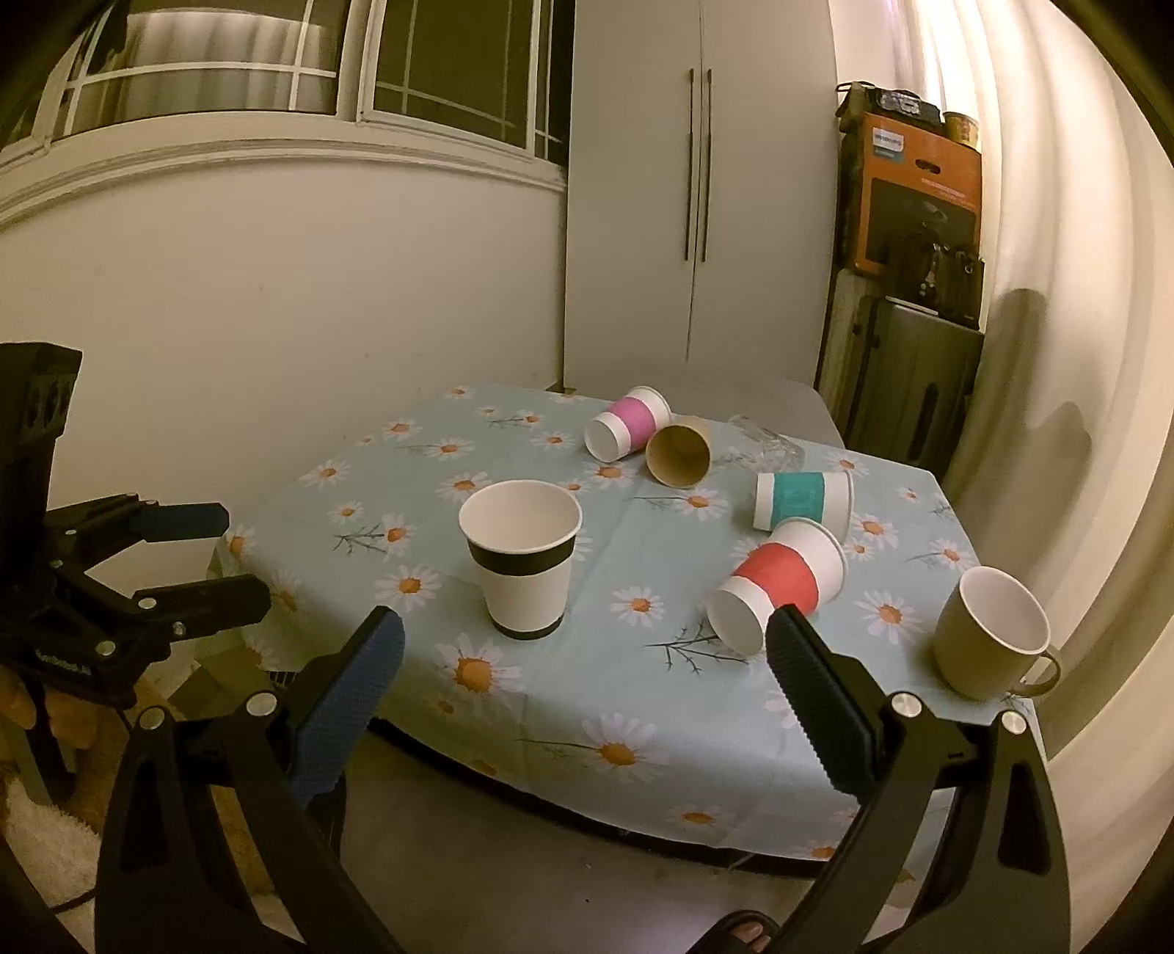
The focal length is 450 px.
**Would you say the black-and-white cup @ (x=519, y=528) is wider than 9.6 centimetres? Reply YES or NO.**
NO

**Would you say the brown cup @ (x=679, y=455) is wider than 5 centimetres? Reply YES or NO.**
YES

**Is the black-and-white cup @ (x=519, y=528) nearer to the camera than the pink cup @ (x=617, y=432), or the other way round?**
the black-and-white cup

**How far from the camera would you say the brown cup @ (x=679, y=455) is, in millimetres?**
475 millimetres

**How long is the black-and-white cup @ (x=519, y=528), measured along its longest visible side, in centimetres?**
10.5 centimetres

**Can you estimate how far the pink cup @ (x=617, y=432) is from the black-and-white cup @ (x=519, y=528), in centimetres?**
25.3 centimetres

